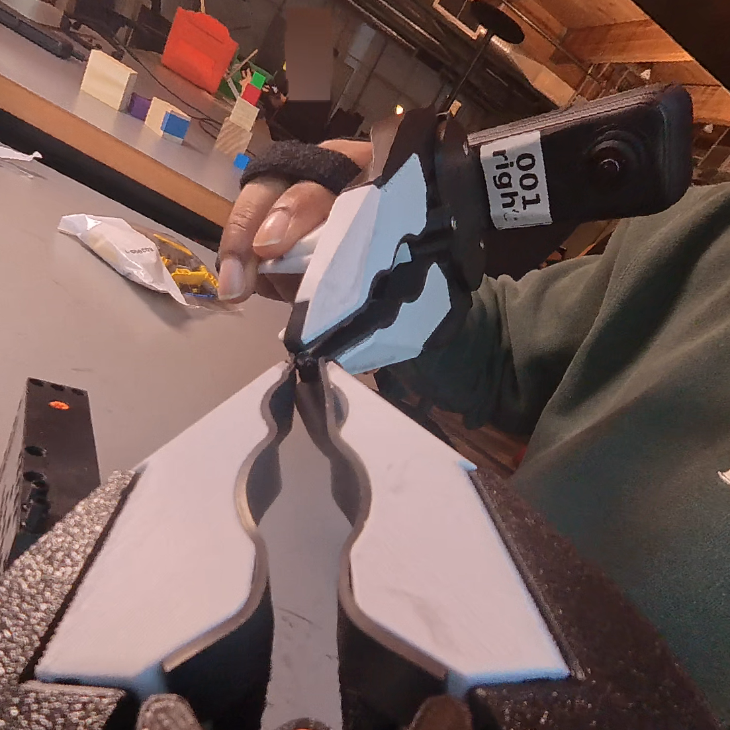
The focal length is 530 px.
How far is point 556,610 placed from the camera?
0.071 metres

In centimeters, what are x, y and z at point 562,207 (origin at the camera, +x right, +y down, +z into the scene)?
(8.4, -6.6, 25.2)

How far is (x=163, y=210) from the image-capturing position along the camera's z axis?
0.658 m

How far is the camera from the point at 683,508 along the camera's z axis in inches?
10.59

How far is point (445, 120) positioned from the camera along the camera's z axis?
0.237 m

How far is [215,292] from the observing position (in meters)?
0.532

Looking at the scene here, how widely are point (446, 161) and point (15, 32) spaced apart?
89.7cm

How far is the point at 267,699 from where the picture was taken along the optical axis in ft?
0.675

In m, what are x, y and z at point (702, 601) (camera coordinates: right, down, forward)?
(0.144, 0.104, 0.234)

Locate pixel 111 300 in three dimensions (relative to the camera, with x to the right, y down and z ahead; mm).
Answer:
(-207, -50, 422)

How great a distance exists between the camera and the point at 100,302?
1.341ft

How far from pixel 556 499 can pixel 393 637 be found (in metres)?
0.285

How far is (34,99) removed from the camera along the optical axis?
22.44 inches

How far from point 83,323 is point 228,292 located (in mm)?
230

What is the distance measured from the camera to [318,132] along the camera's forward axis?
10.977 feet
